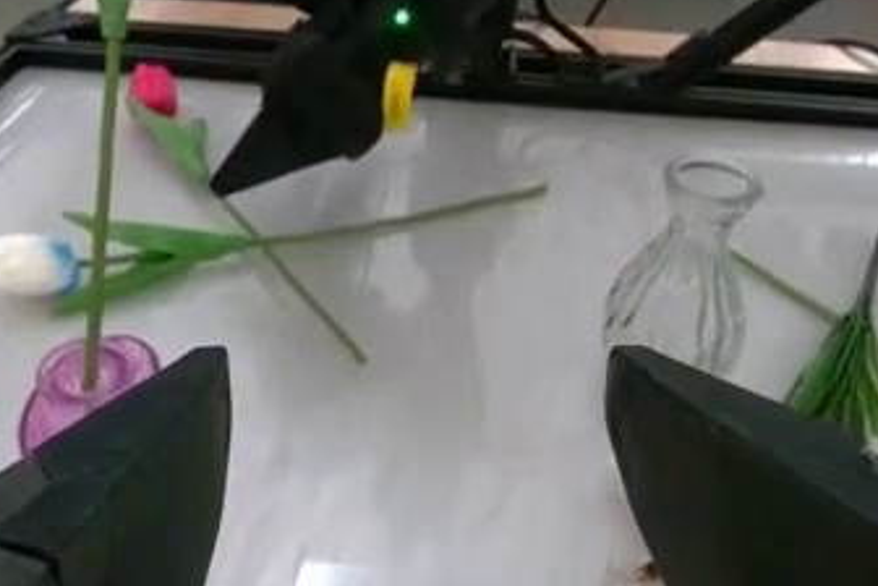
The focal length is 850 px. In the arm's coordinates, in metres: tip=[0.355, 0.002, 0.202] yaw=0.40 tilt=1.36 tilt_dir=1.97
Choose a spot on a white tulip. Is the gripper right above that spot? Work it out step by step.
White tulip: at (30, 262)
Where the gripper would land: below the picture
Error right in the picture ≈ -0.169 m
Error up in the picture ≈ 0.281 m
Picture right, in the arm's axes = (cos(yaw), sin(yaw)) = (cos(0.40), sin(0.40)) = (0.921, 0.389)
Picture up, in the arm's axes = (-sin(yaw), cos(yaw)) = (-0.389, 0.921)
Move = error right × picture right + error up × picture up = -0.169 × (0.921, 0.389) + 0.281 × (-0.389, 0.921) = (-0.265, 0.193) m
Goal = tip + move = (0.355, 0.002) + (-0.265, 0.193) = (0.090, 0.195) m
Distance to move = √((-0.265)² + 0.193²) = 0.328 m
Lined up (within 0.02 m)? 0.328 ≥ 0.02, so no
